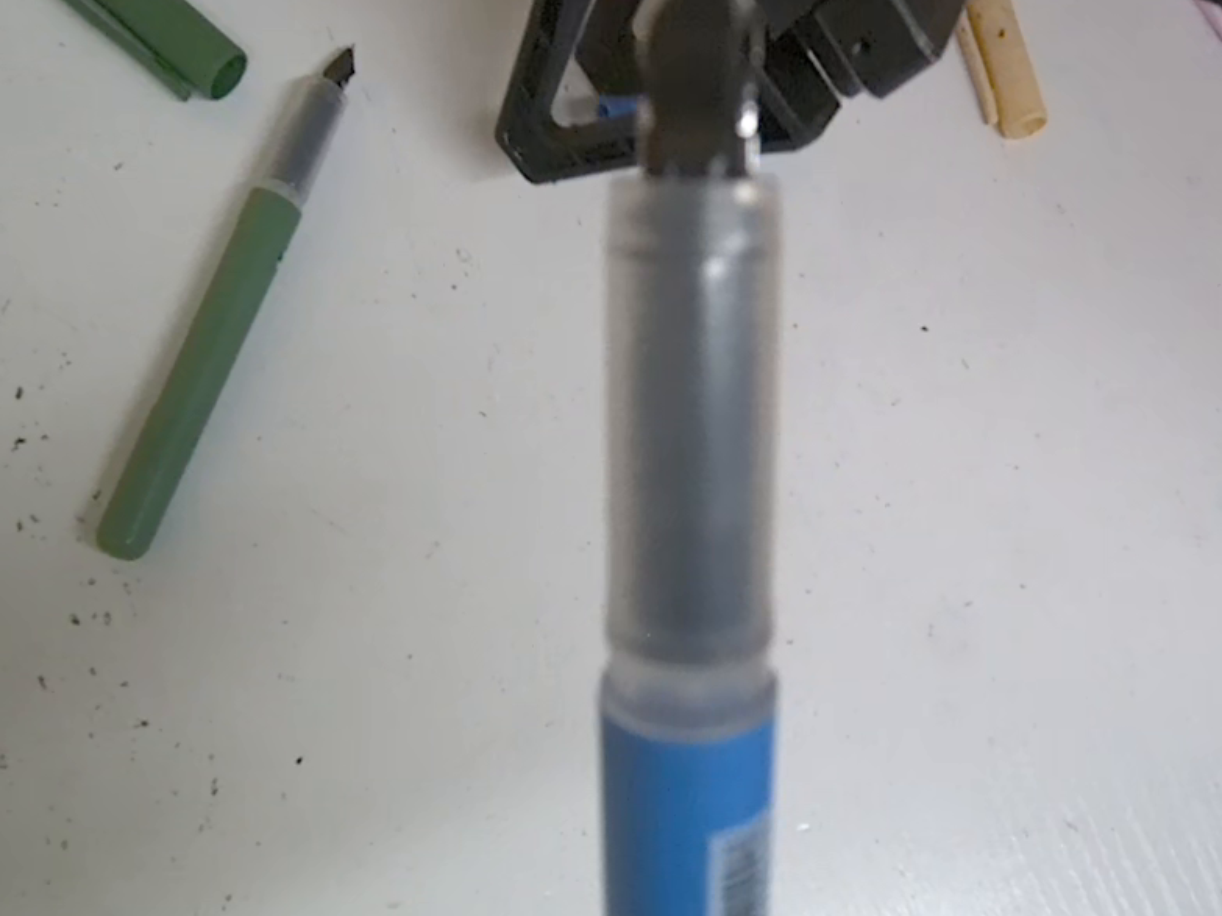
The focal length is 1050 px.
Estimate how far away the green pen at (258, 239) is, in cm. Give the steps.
Physical size ~ 12.0 cm
Opposite edges: (115, 555), (344, 51)
Size in the image = sqrt((344 - 115)**2 + (555 - 51)**2) = 554 px
Distance from the camera = focal length * physical size / size in the image = 1050 * 12.0 / 554 = 22.7 cm
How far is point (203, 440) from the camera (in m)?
0.22
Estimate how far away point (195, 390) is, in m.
0.22
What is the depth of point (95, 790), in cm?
20.3
